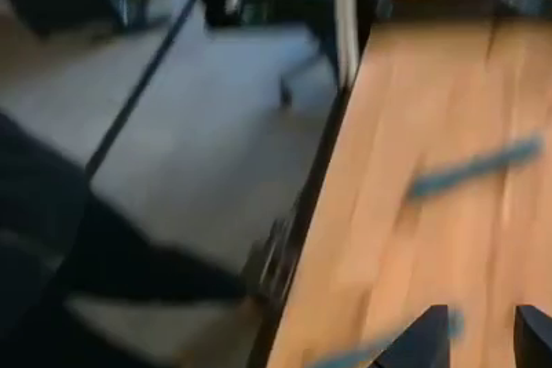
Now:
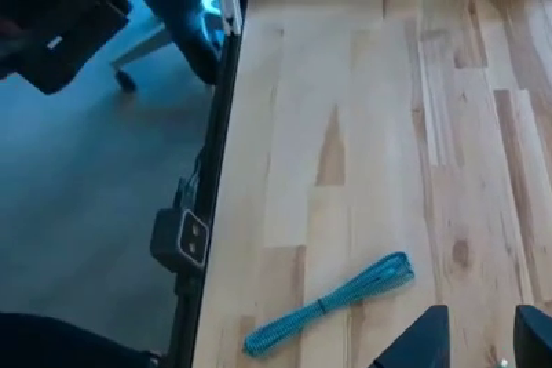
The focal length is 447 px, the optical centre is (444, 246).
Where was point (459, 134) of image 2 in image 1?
[537, 193]
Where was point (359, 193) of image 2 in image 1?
[429, 245]
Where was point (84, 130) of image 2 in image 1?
[248, 135]
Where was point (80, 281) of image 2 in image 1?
[227, 264]
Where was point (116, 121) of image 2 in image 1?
[272, 129]
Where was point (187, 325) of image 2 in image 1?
[263, 347]
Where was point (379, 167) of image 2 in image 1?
[452, 220]
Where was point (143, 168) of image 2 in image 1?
[287, 172]
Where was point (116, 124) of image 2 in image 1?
[272, 132]
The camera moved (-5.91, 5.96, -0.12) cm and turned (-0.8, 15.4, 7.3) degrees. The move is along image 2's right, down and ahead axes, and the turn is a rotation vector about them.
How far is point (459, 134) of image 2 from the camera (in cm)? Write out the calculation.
Same point in image 1: (537, 193)
Lens distortion: small
With the camera's turn undone = (537, 193) rotated by (0.8, -15.4, -7.3) degrees = (408, 184)
Disparity in x = 408 - 459 = -51 px
Pixels from centre = 408 - 444 = -36 px
Depth = (focal length * move right - pixels from centre * move ahead) / disparity = (447 * (-5.91) - (-36) * (-0.12)) / (-51) = (-2641.77 - 4.32) / (-51) = -2646.09 / (-51) = 51.9 cm
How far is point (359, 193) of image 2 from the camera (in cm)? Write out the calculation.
Same point in image 1: (429, 245)
Lens distortion: small
With the camera's turn undone = (429, 245) rotated by (0.8, -15.4, -7.3) degrees = (305, 248)
Disparity in y = 248 - 193 = 55 px
Pixels from centre = 248 - 246 = 2 px
Depth = (focal length * move down - pixels from centre * move ahead) / disparity = (447 * 5.96 - 2 * (-0.12)) / 55 = (2664.12 - (-0.24)) / 55 = 2664.36 / 55 = 48.4 cm
